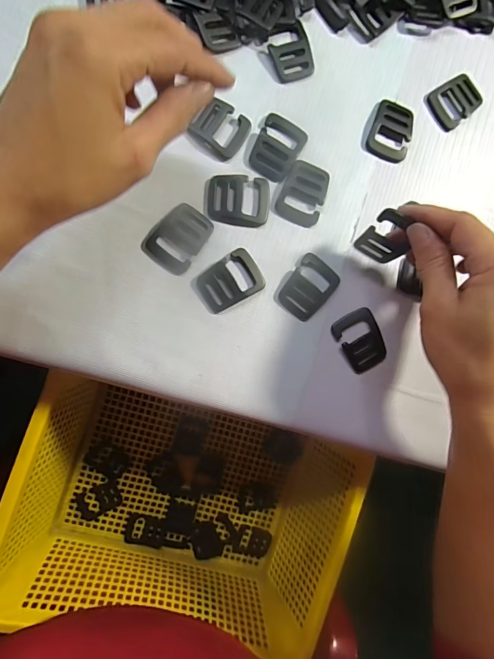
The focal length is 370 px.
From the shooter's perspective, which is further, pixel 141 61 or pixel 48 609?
pixel 48 609

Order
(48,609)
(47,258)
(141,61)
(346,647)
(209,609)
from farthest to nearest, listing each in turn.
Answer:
(346,647)
(209,609)
(48,609)
(47,258)
(141,61)

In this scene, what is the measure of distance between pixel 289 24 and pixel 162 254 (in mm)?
187

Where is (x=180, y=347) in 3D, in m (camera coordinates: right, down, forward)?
(-0.046, 0.012, 0.256)

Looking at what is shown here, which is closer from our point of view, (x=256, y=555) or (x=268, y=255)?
(x=268, y=255)

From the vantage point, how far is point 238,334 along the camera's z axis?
0.260 m

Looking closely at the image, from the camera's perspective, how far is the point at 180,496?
1.382 ft

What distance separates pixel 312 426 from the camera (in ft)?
0.888

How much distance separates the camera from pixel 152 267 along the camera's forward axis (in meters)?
0.250

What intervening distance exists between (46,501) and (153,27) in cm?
39.9

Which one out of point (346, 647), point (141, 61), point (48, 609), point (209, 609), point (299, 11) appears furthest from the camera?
point (346, 647)

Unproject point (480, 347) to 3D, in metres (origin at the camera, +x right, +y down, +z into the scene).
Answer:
(0.122, 0.009, 0.191)

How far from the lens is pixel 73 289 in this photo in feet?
0.793

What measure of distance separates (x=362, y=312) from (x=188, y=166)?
0.531 ft

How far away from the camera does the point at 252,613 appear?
0.380 m

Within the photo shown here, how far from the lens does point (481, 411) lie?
20.0 cm

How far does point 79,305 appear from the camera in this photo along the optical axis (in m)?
0.244

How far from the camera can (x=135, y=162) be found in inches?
6.77

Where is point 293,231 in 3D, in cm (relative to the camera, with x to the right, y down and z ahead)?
(3.4, -7.1, 26.7)

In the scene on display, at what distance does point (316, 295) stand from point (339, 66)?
0.564 ft

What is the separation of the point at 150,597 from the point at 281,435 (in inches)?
8.12

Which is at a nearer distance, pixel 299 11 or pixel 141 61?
pixel 141 61

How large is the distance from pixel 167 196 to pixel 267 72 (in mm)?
118
